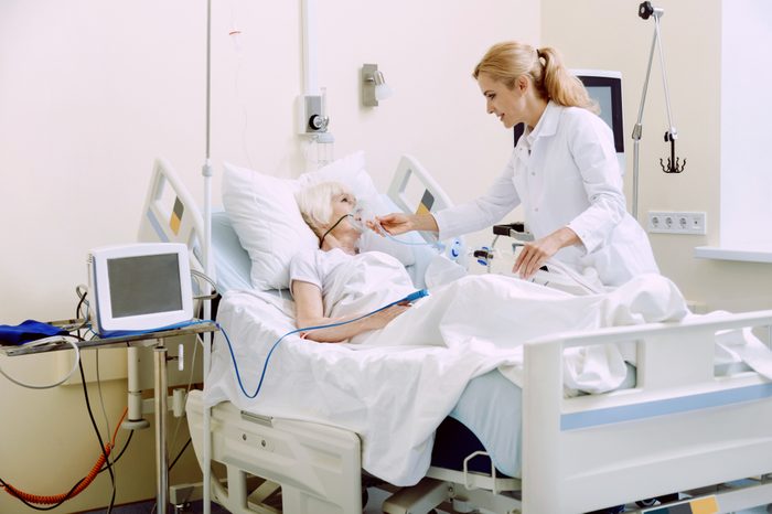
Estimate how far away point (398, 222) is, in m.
3.119
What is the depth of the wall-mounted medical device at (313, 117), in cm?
357.2
